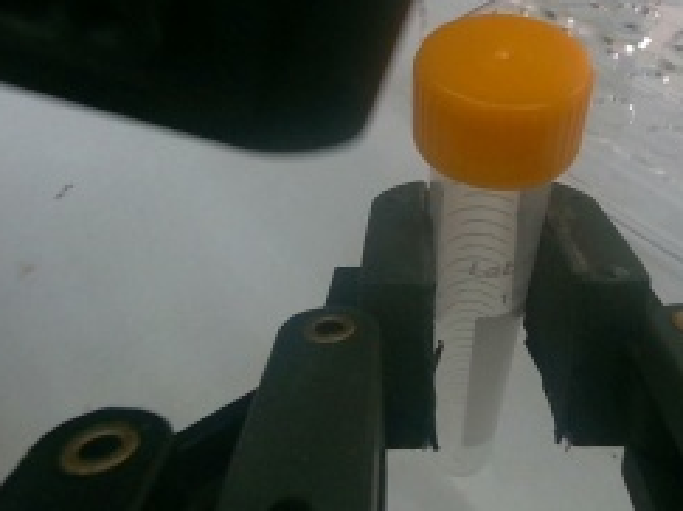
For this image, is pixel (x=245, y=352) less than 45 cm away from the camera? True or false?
true
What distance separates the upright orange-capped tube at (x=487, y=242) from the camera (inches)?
2.9 in
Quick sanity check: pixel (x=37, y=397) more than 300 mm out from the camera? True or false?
false
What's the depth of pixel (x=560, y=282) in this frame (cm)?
7.7 cm
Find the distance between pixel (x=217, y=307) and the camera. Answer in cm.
22.3 cm
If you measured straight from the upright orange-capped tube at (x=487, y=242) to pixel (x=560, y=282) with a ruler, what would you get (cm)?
1.2 cm
